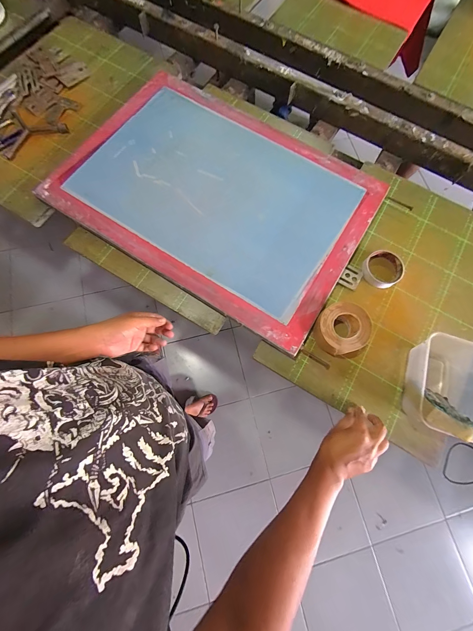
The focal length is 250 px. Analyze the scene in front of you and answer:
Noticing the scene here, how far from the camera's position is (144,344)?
0.495 m

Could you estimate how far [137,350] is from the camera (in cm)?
48.6

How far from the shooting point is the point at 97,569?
17.5 centimetres

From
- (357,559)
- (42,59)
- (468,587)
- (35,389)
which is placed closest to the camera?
(35,389)

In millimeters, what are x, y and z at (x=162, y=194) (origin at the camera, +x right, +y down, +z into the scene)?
(-171, -278, 576)

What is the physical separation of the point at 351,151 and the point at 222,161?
0.417 metres

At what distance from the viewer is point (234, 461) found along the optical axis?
1287mm

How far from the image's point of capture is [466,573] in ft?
4.005

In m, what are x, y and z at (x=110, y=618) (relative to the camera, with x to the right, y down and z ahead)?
(-0.085, 0.205, 0.169)

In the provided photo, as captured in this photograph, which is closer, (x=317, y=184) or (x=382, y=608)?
(x=317, y=184)

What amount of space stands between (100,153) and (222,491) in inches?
56.62

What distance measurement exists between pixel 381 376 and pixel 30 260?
1.928 meters

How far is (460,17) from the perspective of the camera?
799 mm

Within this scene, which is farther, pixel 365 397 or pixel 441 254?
pixel 441 254

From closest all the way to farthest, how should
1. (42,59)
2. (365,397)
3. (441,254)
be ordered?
(365,397) < (441,254) < (42,59)

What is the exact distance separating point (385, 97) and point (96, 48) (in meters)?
0.811

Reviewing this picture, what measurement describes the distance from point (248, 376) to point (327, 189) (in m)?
1.010

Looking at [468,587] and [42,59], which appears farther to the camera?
[468,587]

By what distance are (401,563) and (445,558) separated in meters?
0.208

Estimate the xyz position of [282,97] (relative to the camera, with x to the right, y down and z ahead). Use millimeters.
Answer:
(128, -607, 696)

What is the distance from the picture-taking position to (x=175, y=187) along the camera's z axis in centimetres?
57.8

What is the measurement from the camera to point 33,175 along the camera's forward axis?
0.599 metres

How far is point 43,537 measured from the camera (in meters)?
0.159
